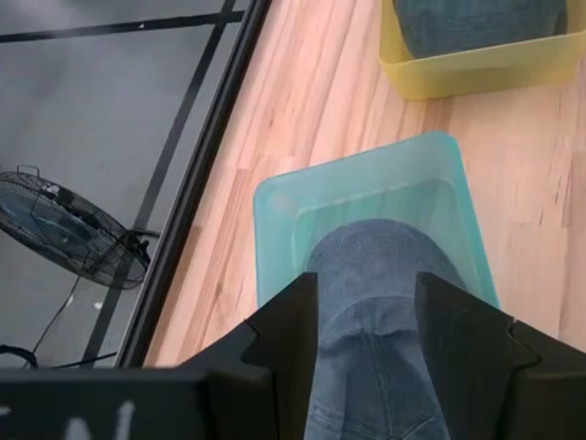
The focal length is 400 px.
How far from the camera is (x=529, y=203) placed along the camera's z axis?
33.4 centimetres

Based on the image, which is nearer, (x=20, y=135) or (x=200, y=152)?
(x=200, y=152)

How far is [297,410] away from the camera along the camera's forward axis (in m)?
0.077

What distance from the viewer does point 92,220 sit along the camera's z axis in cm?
129.2

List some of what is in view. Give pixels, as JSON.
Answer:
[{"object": "blue denim hat", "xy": [374, 287]}]

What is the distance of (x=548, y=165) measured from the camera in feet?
1.108

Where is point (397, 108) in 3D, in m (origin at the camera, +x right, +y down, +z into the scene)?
(0.115, -0.123, 0.426)

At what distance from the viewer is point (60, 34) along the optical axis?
2.706 meters

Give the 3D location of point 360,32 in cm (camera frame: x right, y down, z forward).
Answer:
(8.5, -23.4, 48.8)

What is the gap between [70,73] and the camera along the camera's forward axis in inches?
97.90

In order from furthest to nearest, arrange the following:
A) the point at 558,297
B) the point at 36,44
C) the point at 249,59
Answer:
1. the point at 36,44
2. the point at 249,59
3. the point at 558,297

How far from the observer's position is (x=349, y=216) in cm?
40.1

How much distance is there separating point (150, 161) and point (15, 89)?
141.3 centimetres

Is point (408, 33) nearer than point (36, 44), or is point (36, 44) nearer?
point (408, 33)

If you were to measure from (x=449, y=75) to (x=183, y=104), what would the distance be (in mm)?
1801

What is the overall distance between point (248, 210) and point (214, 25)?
1965mm

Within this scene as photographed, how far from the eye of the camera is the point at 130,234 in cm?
134.0

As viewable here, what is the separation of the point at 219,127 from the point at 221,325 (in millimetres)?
249
